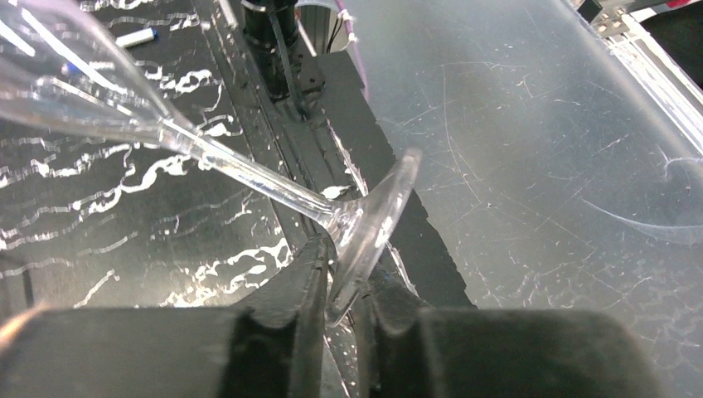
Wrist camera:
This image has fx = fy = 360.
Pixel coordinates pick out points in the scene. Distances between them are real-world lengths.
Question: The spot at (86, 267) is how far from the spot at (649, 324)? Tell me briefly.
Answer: Close to 55.8 cm.

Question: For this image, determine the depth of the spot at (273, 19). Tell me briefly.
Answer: It's roughly 38.7 cm from the lens.

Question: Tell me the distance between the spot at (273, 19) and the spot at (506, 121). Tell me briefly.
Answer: Close to 30.4 cm.

